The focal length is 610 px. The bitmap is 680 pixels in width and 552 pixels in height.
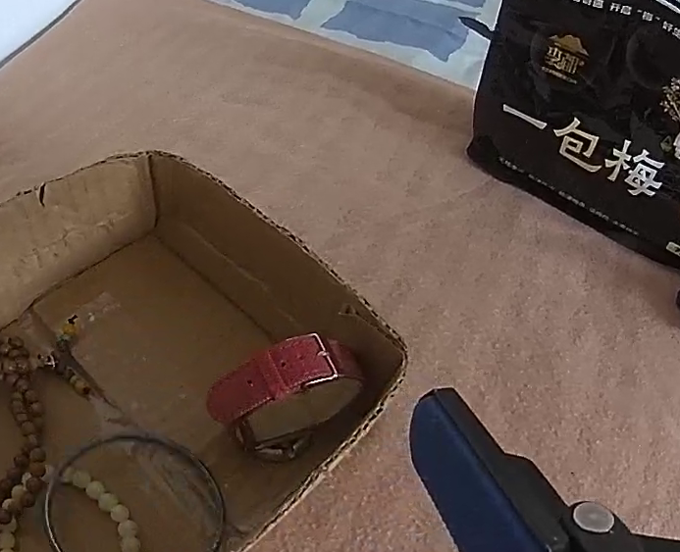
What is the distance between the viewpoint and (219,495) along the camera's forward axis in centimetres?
23.4

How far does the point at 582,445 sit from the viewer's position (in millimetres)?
283

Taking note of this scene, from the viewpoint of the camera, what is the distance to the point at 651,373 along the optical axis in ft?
1.042

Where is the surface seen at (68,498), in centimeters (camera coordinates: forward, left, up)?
(22.0, 10.6, -9.5)

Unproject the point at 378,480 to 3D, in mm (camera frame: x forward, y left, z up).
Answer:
(258, -20, -90)

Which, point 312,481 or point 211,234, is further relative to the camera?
point 211,234

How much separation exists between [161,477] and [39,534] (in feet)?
0.186

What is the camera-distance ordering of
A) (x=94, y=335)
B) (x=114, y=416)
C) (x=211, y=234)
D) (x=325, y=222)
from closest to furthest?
(x=114, y=416), (x=94, y=335), (x=211, y=234), (x=325, y=222)

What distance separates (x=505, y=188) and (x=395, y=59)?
0.554ft

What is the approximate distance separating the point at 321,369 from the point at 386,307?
0.106 m

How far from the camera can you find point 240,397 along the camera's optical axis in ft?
0.705

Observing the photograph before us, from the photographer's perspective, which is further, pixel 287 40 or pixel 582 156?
pixel 287 40

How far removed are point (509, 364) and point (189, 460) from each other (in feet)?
0.552

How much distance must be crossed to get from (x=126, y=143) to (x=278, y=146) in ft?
0.329

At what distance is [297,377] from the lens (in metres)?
0.213

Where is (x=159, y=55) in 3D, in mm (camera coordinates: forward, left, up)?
(433, 136, 173)

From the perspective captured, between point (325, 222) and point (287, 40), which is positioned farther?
point (287, 40)

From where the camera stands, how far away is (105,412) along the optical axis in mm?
248

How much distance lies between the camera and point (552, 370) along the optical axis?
1.015 feet

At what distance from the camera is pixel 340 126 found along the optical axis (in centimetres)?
40.8

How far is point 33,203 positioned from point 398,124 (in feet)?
0.856

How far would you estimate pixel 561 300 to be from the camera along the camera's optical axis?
13.44 inches

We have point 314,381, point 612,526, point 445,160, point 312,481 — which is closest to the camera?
point 612,526
